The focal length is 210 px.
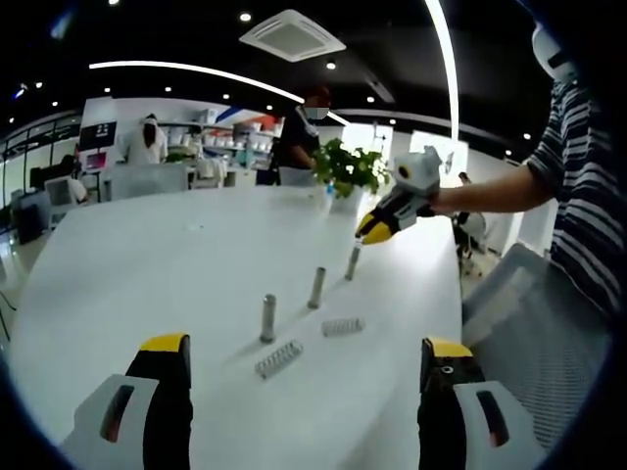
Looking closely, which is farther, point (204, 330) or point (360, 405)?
point (204, 330)

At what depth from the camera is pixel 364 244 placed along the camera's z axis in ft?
1.07

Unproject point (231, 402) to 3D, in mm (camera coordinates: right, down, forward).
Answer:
(-67, 135, 127)

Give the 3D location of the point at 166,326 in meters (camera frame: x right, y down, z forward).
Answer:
(-0.168, 0.097, 0.183)

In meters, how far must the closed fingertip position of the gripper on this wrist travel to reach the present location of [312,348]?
0.11

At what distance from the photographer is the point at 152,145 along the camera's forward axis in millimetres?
1384

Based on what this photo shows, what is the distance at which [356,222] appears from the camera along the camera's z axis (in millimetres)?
760

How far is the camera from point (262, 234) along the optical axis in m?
0.51

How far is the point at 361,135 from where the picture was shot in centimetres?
515.4

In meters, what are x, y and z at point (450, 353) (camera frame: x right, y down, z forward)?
(0.068, 0.055, 0.074)

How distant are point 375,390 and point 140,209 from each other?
0.84 metres

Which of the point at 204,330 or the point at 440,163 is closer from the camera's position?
the point at 204,330

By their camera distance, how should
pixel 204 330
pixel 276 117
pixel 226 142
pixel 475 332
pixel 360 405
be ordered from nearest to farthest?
pixel 360 405 < pixel 204 330 < pixel 475 332 < pixel 226 142 < pixel 276 117

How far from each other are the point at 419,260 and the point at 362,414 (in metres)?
0.44

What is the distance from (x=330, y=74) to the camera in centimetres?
319.9

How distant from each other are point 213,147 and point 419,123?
5.10m

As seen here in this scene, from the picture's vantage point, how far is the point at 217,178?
261.2cm

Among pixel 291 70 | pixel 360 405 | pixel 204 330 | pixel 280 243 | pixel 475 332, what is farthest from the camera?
pixel 291 70

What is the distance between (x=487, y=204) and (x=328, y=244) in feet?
1.24

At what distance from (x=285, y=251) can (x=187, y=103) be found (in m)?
5.50

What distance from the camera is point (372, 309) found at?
11.23 inches

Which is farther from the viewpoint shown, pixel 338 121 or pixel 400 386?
pixel 338 121

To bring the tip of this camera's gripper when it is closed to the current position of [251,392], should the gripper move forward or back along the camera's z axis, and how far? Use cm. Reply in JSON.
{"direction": "forward", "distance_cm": 2.7}

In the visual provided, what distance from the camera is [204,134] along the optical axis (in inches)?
159.96

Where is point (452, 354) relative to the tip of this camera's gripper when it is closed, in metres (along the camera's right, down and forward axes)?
(0.065, -0.004, -0.043)

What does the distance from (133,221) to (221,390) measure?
0.57m

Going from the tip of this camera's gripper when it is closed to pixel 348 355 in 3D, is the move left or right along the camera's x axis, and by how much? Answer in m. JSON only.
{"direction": "right", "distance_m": 0.037}
